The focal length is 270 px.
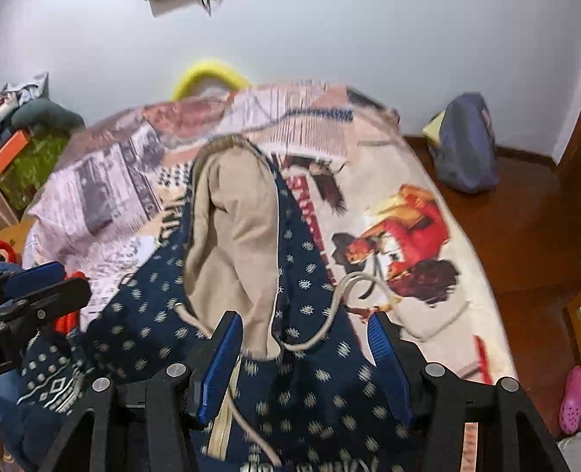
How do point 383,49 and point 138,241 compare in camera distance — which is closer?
point 138,241

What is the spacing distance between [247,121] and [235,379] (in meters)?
0.421

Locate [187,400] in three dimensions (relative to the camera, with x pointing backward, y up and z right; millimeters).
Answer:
(-62, -47, -30)

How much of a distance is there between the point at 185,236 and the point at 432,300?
279mm

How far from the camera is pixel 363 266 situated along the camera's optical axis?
11.81 inches

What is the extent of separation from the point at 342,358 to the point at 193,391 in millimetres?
156

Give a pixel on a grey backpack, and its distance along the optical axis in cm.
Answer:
(467, 147), 93.3 cm

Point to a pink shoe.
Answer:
(573, 394)

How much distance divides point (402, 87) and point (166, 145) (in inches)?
42.75

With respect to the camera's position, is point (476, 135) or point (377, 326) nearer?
point (377, 326)

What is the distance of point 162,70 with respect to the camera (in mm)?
998

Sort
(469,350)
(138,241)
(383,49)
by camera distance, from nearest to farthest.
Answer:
1. (469,350)
2. (138,241)
3. (383,49)

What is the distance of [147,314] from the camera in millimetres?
218

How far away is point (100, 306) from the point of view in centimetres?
27.0

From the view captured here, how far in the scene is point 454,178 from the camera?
98.0 cm

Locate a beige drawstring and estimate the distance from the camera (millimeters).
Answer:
[332,316], 214 millimeters

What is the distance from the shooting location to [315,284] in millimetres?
248

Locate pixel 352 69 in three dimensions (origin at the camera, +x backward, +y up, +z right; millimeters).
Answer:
(-1004, 746, 264)

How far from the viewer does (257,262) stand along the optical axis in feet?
0.852

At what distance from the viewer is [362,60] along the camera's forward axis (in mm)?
960
